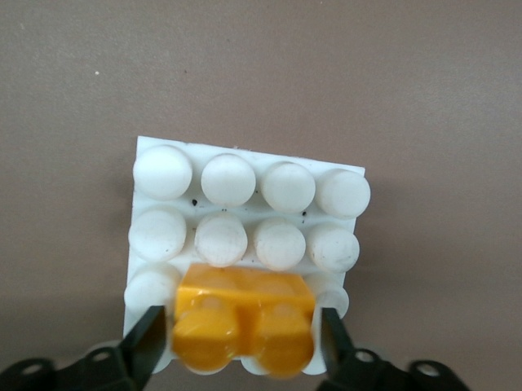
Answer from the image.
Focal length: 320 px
**is the yellow block at pixel [234, 311] thinner than 9.1 centimetres across
Return a boolean.**
true

